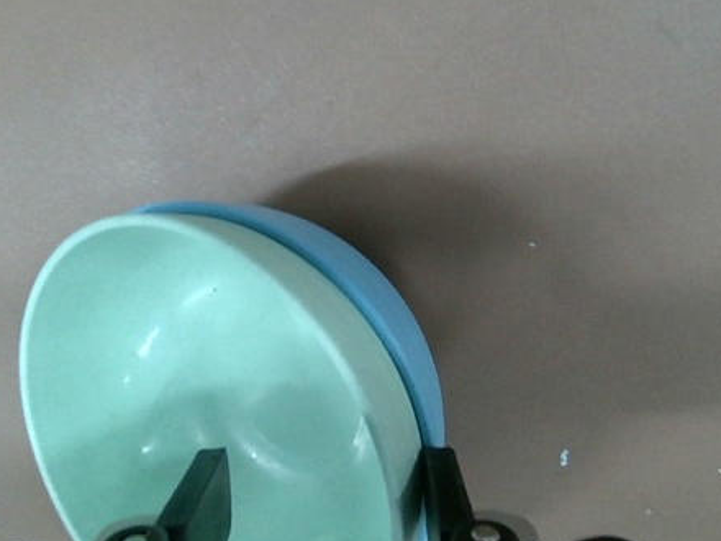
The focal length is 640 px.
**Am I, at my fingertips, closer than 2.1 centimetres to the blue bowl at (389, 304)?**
nope

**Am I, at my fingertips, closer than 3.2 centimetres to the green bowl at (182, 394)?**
nope

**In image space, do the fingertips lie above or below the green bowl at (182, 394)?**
below

